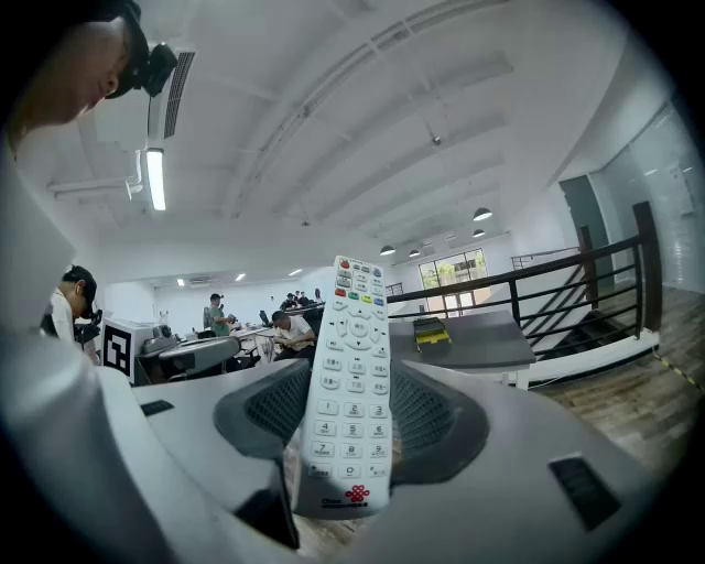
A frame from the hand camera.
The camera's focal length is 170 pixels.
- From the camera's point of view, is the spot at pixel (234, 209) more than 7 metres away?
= nope
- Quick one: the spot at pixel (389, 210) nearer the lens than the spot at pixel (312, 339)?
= nope
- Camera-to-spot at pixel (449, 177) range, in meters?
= 4.08
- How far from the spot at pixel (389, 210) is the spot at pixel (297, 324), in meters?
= 4.96
